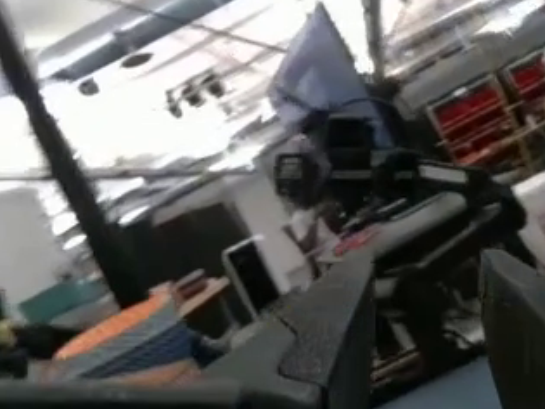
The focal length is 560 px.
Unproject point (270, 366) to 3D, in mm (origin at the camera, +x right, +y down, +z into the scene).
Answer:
(0, 18, 64)

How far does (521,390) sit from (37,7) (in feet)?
14.450

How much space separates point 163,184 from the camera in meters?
4.508

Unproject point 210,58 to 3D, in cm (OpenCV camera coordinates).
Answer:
(-48.8, -119.6, 462.8)

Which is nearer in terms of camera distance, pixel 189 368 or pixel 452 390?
pixel 189 368

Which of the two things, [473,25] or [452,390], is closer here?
[452,390]

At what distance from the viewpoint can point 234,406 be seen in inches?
1.45

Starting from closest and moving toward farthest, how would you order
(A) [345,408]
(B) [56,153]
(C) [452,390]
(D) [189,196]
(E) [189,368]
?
1. (A) [345,408]
2. (E) [189,368]
3. (C) [452,390]
4. (B) [56,153]
5. (D) [189,196]

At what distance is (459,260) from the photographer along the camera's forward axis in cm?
79.8

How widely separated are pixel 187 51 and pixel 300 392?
4.703 metres

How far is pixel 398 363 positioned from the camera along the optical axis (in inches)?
32.38

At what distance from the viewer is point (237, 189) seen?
15.141ft

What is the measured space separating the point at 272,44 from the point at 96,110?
1.483 m

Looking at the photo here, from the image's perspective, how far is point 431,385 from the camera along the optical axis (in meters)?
0.730

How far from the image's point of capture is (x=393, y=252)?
79.7cm

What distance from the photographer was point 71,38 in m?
4.277

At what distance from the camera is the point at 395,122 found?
1.114 m

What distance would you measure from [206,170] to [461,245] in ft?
12.679

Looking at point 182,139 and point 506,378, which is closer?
point 506,378

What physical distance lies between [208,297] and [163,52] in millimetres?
2637

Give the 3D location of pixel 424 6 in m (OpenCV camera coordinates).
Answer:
(1.369, -1.793, 4.775)

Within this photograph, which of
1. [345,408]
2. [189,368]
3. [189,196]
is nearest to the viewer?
[345,408]

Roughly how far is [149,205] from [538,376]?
449.7 cm
